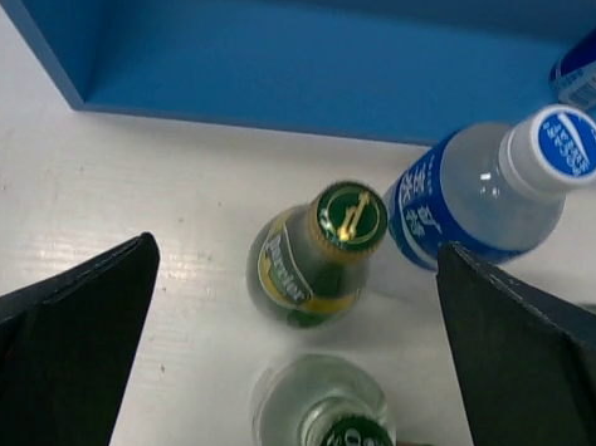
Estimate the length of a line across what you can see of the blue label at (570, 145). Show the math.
Physical span ≈ 2.4 cm
Opposite edges: (554, 112), (586, 175)
Apparent span = √((586 − 554)² + (175 − 112)²) = 71 px
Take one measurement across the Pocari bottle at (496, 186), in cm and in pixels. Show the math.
Physical span ≈ 5.7 cm
Opposite edges: (472, 126), (523, 252)
Apparent span = √((523 − 472)² + (252 − 126)²) = 136 px
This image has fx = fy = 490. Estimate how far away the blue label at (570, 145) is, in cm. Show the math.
Depth = focal length × physical span / apparent span = 490 × 2.4 / 71 = 16.6 cm
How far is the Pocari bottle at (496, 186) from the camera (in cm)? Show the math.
Depth = focal length × physical span / apparent span = 490 × 5.7 / 136 = 20.5 cm
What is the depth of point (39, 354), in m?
0.088
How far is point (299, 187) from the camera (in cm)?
36.5
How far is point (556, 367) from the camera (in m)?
0.077
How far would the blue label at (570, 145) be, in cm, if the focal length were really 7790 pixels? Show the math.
Depth = focal length × physical span / apparent span = 7790 × 2.4 / 71 = 263.3 cm
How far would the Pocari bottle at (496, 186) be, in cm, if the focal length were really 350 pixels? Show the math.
Depth = focal length × physical span / apparent span = 350 × 5.7 / 136 = 14.7 cm
